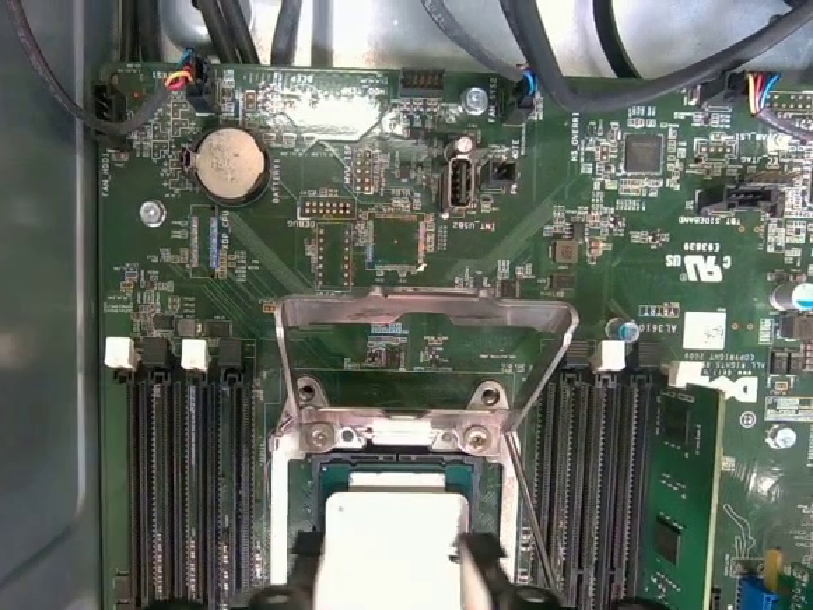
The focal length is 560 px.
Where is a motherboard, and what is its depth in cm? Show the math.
Position in the image: (276, 182)
Edges: (452, 534), (462, 72)
Apparent size = √((462 − 452)² + (534 − 72)²) = 462 px
Real size ≈ 13.8 cm
Distance from the camera = focal length × real size ÷ apparent size = 560 × 13.8 ÷ 462 = 16.7 cm
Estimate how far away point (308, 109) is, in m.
0.164
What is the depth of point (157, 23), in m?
0.177
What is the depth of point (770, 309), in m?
0.172
